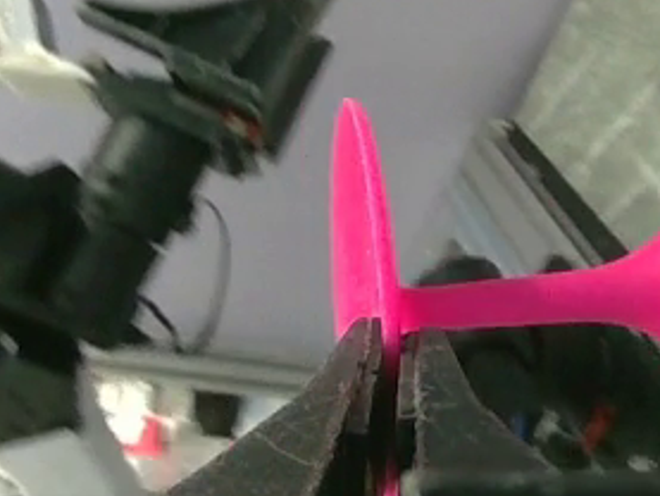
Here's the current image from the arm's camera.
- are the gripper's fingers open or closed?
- they're mostly closed, pinching something thin between the tips.
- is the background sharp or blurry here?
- the background is pretty blurry.
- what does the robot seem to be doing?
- it seems to be holding or moving a bright pink object with its gripper.
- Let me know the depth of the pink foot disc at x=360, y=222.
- 168 millimeters
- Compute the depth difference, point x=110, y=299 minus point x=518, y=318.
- 307 millimeters
